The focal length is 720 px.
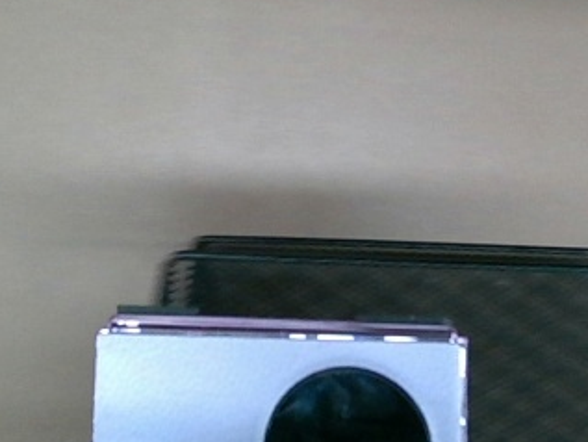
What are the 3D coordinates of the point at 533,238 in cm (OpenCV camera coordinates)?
(11.4, 0.8, 33.5)

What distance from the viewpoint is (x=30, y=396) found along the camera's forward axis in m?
0.329

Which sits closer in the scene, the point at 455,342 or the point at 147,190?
the point at 455,342

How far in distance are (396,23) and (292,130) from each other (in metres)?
0.069

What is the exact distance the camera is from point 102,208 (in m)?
0.326

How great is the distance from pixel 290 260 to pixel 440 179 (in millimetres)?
79

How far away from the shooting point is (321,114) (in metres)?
0.328

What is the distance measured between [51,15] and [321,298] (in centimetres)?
17.4

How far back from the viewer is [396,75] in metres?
0.329

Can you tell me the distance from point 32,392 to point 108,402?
20.5cm

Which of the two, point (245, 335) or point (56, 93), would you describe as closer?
point (245, 335)

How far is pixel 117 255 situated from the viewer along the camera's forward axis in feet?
1.075

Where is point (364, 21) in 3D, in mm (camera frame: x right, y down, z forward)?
(33, -91, 327)

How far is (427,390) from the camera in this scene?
13.9 cm

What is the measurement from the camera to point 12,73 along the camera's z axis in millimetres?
322

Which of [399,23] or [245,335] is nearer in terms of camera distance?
[245,335]

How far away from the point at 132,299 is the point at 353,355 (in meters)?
0.207

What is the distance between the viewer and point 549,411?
1.103 ft

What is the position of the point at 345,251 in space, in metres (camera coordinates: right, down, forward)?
(0.024, 0.014, 0.329)

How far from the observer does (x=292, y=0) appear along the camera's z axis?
325 millimetres

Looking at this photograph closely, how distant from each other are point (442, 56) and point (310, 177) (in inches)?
3.26
